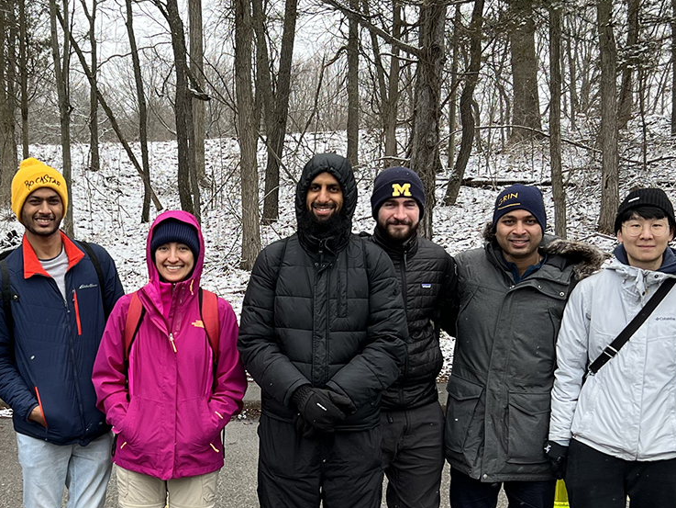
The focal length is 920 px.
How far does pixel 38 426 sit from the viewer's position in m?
3.70

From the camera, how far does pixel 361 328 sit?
3.74m

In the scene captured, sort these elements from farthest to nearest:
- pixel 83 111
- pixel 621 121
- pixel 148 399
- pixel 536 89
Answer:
1. pixel 83 111
2. pixel 536 89
3. pixel 621 121
4. pixel 148 399

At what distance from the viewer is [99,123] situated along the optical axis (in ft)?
120

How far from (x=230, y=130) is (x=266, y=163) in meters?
13.7

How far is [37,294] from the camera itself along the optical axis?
3.79 metres

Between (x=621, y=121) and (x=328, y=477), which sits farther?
(x=621, y=121)

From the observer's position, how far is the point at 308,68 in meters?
32.7

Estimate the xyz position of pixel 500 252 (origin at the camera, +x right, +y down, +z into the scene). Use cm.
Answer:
(69, 0, 422)

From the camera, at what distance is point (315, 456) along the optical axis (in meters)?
3.70

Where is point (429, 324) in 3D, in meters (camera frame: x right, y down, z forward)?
(0.38, 0.32, 4.13)

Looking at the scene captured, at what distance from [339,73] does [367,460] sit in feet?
93.8

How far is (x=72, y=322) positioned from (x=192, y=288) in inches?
21.6

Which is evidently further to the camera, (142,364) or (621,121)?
(621,121)

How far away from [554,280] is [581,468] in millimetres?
791

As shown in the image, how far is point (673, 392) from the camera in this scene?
12.7 ft

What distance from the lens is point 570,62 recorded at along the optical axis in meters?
23.8

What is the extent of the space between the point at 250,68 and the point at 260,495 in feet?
40.7

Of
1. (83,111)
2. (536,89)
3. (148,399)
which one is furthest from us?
(83,111)

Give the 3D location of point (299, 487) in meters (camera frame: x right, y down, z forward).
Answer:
(-0.16, 0.94, 3.69)

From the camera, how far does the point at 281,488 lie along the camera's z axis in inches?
145

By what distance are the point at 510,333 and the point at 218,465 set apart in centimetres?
137

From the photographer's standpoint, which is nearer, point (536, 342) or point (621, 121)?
point (536, 342)
